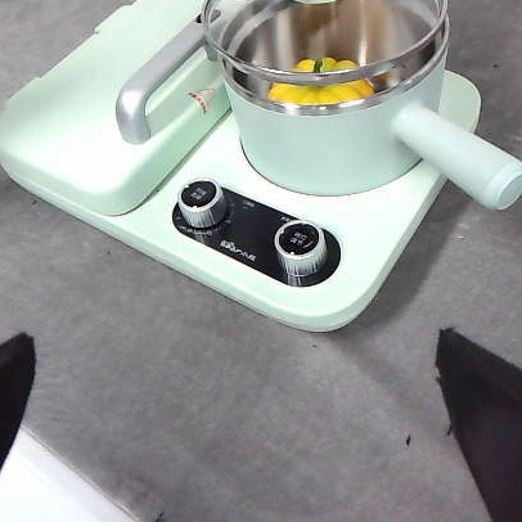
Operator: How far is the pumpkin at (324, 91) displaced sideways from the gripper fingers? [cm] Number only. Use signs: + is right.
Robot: 6
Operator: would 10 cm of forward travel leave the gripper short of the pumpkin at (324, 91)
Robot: yes
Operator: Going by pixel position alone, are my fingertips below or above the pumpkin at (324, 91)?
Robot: below
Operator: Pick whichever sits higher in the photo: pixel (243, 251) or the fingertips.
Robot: pixel (243, 251)
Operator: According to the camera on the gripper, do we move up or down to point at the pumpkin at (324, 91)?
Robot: up
